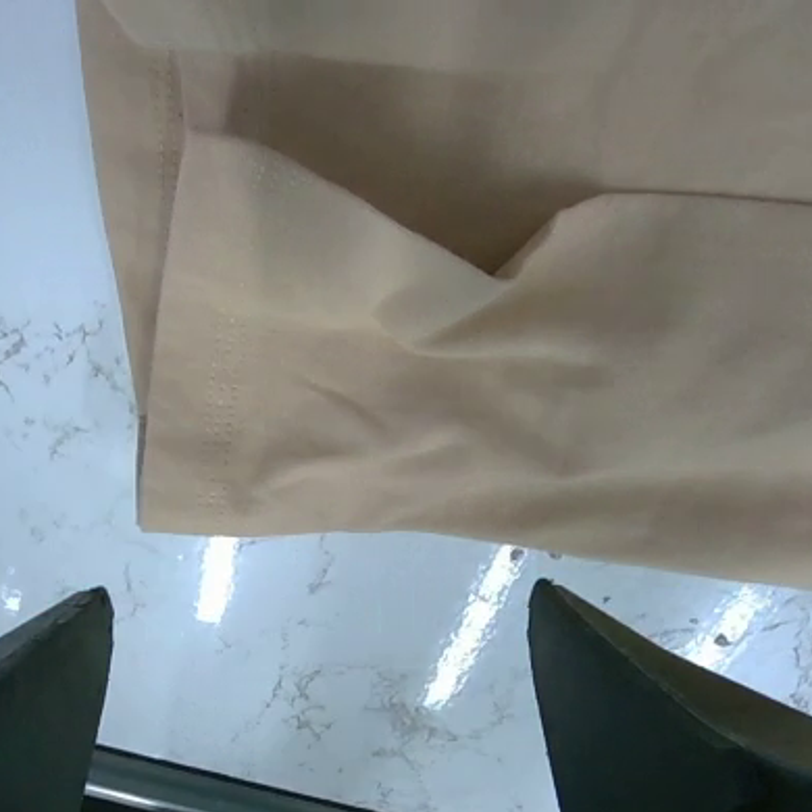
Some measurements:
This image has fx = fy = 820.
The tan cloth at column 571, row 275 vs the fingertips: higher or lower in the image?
higher
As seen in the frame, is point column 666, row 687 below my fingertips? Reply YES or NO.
YES
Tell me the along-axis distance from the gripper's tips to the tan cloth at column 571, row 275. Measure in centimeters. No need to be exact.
~9 cm
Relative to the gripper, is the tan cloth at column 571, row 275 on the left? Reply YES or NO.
NO
